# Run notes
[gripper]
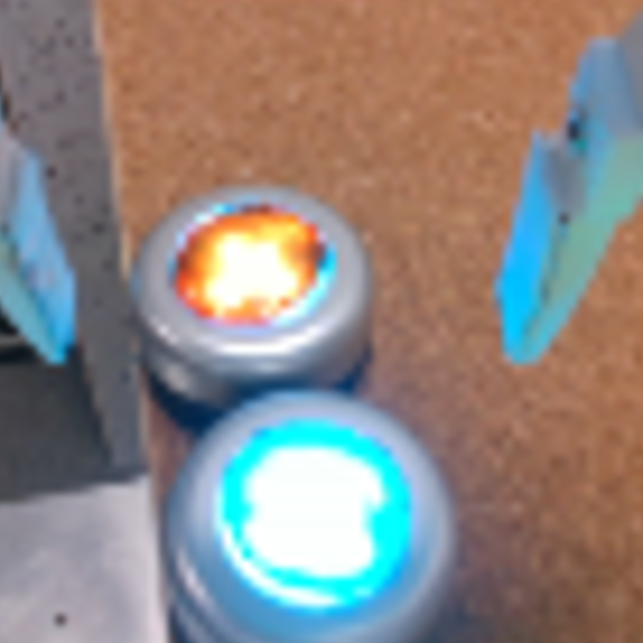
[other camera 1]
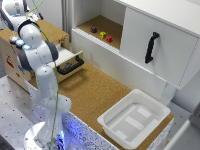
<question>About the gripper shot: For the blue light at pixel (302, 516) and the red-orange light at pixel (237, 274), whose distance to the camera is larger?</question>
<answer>The red-orange light</answer>
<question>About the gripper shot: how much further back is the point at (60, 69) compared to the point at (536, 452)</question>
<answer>85.9 centimeters</answer>
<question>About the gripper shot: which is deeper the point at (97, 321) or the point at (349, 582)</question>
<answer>The point at (97, 321)</answer>
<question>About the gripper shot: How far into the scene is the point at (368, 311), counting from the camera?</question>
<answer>26.8 centimeters</answer>
